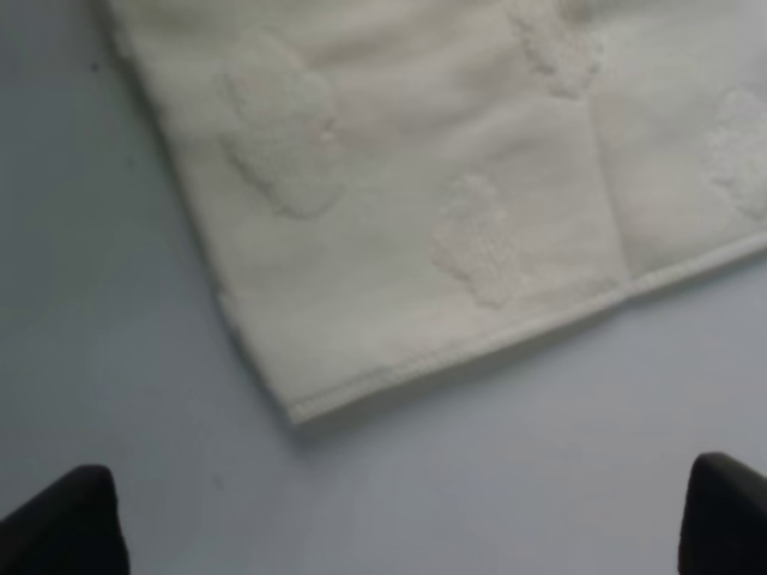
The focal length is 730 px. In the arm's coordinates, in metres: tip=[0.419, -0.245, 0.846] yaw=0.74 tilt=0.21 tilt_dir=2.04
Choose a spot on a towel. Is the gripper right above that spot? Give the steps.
Towel: pixel (427, 182)
Spot straight below the gripper: (365, 333)
Error right in the picture ~ 0.019 m
Error up in the picture ~ 0.043 m
Picture right, in the arm's axes = (cos(yaw), sin(yaw)) = (cos(0.74), sin(0.74)) = (0.738, 0.674)
Picture up, in the arm's axes = (-sin(yaw), cos(yaw)) = (-0.674, 0.738)
Move = error right * picture right + error up * picture up = 0.019 * (0.738, 0.674) + 0.043 * (-0.674, 0.738) = (-0.015, 0.045) m
Goal = tip + move = (0.419, -0.245) + (-0.015, 0.045) = (0.404, -0.200) m
Length of the move = sqrt((-0.015)**2 + 0.045**2) = 0.047 m
Lined up (within 0.02 m)? 0.047 >= 0.02, so no
